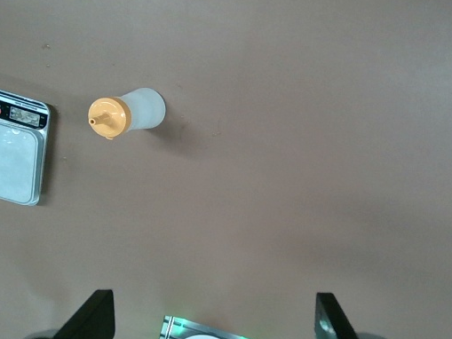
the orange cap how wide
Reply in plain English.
Side to side, the width of the orange cap is about 0.052 m.
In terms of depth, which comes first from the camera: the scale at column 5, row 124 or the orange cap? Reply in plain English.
For the scale at column 5, row 124 versus the orange cap, closer to the camera is the orange cap.
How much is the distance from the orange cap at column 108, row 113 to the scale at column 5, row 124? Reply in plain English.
Going straight from the orange cap at column 108, row 113 to the scale at column 5, row 124 covers 0.294 m.
